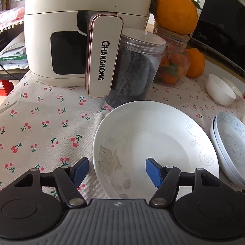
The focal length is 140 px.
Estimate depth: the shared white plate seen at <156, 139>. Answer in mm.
That's 199 millimeters.
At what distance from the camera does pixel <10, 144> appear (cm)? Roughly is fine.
14 centimeters from the camera.
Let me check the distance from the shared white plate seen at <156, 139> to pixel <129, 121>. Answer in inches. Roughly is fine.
About 2 inches.
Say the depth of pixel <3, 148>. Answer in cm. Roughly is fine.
The camera is 14 centimeters from pixel <3, 148>.
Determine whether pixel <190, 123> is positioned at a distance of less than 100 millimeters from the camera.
no
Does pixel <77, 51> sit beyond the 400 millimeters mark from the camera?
no
